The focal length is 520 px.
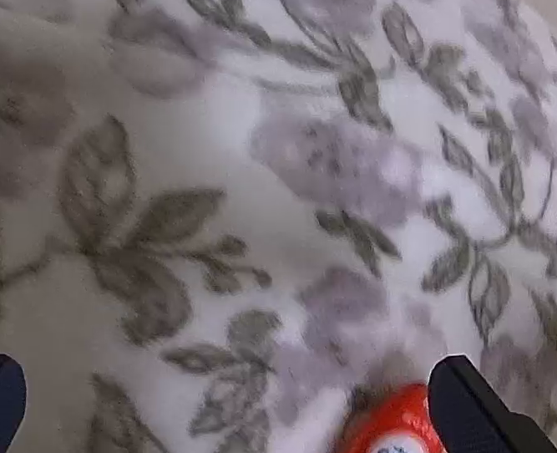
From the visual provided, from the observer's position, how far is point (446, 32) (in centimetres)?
28.3

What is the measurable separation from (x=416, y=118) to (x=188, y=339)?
15.1 cm

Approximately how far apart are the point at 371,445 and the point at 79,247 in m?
0.108

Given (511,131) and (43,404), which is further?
(511,131)

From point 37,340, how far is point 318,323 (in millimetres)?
90

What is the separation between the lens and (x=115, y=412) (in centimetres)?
13.4

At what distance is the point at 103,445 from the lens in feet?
0.421

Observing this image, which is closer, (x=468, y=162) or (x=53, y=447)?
(x=53, y=447)

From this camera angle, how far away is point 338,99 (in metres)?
0.220

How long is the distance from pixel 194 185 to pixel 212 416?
0.253 feet

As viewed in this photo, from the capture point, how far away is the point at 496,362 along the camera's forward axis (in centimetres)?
19.1

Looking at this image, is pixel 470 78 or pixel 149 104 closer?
pixel 149 104

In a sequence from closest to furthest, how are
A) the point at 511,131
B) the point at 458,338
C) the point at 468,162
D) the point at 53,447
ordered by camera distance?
1. the point at 53,447
2. the point at 458,338
3. the point at 468,162
4. the point at 511,131

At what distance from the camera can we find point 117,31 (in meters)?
0.194

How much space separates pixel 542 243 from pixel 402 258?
90 millimetres

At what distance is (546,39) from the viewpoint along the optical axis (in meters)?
0.339

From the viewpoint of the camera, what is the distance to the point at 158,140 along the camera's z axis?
0.176m

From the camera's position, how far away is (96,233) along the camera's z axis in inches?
6.07

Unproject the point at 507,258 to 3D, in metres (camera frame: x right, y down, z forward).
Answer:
(0.103, 0.015, 0.215)

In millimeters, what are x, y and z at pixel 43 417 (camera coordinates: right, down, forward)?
(-64, 54, 125)

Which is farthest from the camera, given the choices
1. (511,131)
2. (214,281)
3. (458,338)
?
(511,131)

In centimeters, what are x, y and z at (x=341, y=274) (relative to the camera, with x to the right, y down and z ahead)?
(2.2, 1.7, 18.1)

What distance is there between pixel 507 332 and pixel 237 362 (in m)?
0.118
